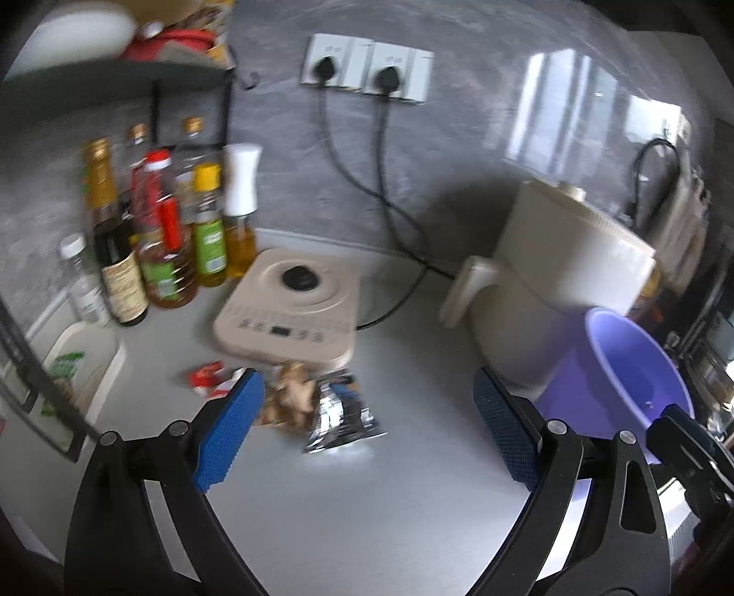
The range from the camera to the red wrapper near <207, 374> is 252 mm.
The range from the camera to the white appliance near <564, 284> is 252 mm.
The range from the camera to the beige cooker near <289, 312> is 346 mm.
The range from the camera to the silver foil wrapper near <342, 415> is 241 mm.
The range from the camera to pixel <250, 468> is 205 mm.
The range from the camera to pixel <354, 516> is 189 mm.
